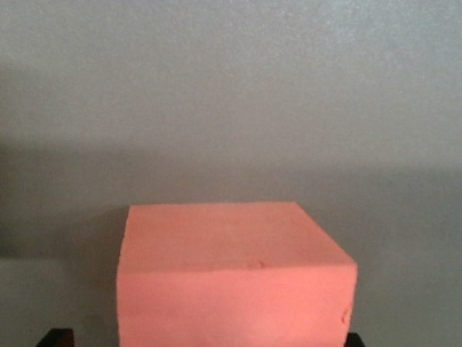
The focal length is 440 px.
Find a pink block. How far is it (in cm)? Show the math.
Pixel: (236, 291)
Edges: (119, 329), (347, 329)
Size in the image = 347 − 119 = 228 px
Real size ≈ 6.0 cm
Depth = focal length × real size ÷ size in the image = 440 × 6.0 ÷ 228 = 11.6 cm
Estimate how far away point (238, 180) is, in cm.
16.4
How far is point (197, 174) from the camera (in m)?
0.161
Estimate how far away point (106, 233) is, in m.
0.161
